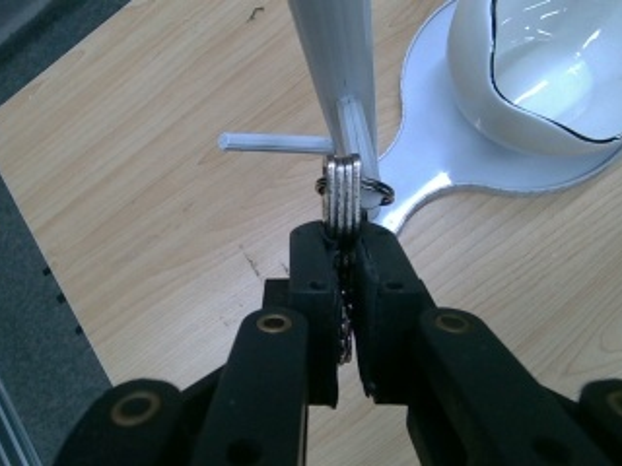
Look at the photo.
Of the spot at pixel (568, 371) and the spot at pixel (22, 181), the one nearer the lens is the spot at pixel (568, 371).
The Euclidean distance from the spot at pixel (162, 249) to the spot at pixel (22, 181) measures 16.0cm.
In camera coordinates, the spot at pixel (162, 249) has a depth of 34.2cm.
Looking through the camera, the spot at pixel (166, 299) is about 33.4cm away.
